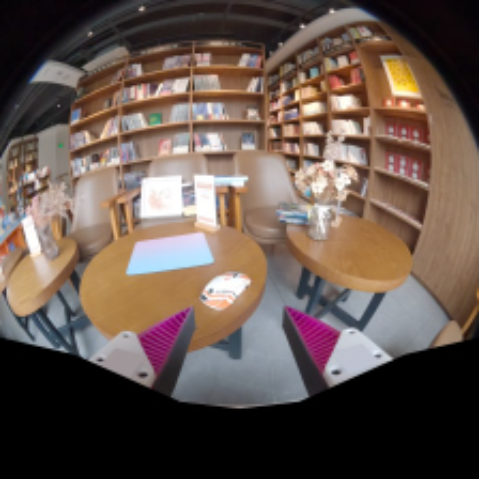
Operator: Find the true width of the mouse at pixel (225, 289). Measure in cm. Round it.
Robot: 7
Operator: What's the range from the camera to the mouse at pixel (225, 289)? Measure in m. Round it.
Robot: 0.38
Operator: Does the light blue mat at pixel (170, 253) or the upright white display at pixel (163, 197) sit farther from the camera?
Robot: upright white display
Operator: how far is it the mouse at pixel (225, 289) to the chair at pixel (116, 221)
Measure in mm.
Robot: 922
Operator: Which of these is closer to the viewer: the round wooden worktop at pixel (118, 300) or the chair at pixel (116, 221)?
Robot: round wooden worktop
